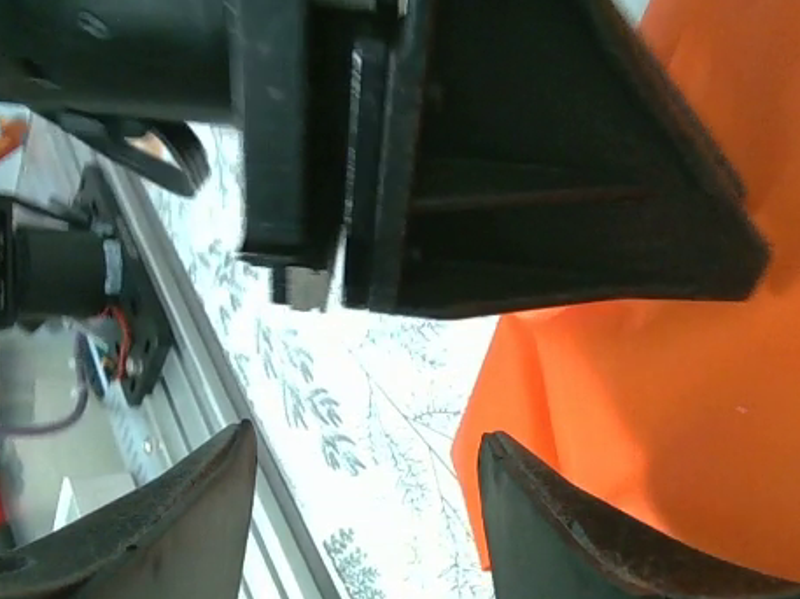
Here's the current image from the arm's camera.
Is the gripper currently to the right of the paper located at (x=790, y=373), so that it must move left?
no
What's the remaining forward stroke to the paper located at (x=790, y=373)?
0.014m from the fingertips.
